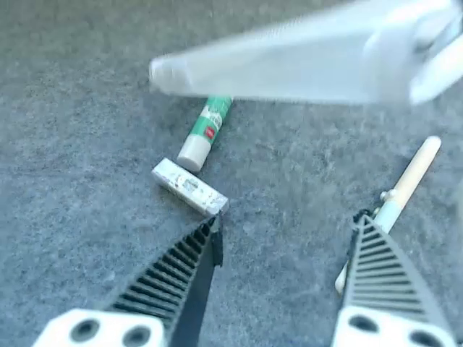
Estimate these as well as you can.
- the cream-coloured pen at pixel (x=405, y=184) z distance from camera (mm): 239
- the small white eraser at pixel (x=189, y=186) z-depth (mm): 240
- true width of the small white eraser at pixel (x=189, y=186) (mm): 19
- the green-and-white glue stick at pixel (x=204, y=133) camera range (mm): 258
